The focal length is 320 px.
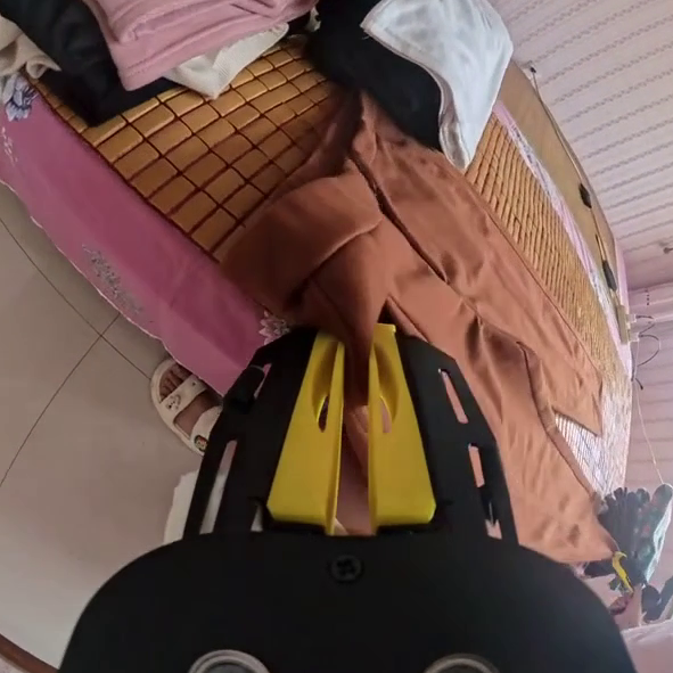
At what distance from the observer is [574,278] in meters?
0.762

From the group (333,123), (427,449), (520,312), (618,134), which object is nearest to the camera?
(427,449)

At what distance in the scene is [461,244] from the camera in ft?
1.320

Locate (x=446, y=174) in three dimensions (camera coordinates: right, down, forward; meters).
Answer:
(0.168, -0.248, 0.434)

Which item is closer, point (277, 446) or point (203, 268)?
point (277, 446)

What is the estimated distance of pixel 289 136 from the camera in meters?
0.294

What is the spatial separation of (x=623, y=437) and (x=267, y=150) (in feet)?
5.098

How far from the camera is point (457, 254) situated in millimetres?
394

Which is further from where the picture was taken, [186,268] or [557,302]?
[557,302]

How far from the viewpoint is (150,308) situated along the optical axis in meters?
0.299

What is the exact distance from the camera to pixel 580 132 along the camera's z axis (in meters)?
1.199

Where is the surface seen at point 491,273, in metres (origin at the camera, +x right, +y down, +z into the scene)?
(0.243, -0.096, 0.459)

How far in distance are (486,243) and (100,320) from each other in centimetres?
75.8

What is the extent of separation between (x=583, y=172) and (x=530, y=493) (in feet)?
5.855

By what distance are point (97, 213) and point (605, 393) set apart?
50.29 inches

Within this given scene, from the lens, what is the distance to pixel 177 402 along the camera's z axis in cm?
58.9

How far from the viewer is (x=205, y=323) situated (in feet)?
0.865

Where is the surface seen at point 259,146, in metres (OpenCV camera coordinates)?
(-0.078, -0.184, 0.275)

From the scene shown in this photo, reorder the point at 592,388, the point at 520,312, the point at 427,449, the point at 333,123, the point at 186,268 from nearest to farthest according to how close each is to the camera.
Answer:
the point at 427,449 → the point at 186,268 → the point at 333,123 → the point at 520,312 → the point at 592,388

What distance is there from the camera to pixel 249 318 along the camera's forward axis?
0.259m

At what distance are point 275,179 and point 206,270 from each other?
0.369 feet

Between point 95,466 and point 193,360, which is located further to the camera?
point 95,466

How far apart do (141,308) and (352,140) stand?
0.982 ft
